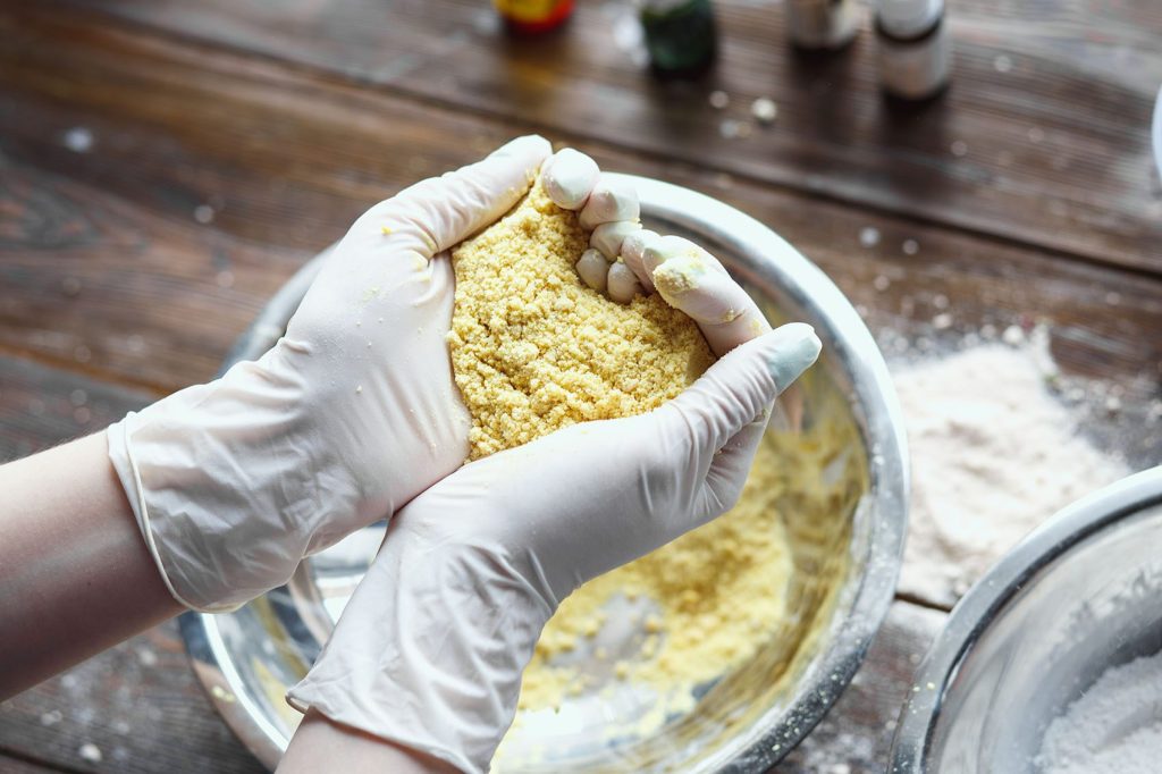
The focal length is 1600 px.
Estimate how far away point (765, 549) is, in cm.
66.8
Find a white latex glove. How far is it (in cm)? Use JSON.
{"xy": [535, 553], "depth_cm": 57.4}
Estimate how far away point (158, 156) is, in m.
0.80
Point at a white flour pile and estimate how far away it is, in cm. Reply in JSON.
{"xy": [985, 462], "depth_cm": 68.7}
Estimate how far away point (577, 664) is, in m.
0.67
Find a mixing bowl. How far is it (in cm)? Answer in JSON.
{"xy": [739, 692], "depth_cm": 64.3}
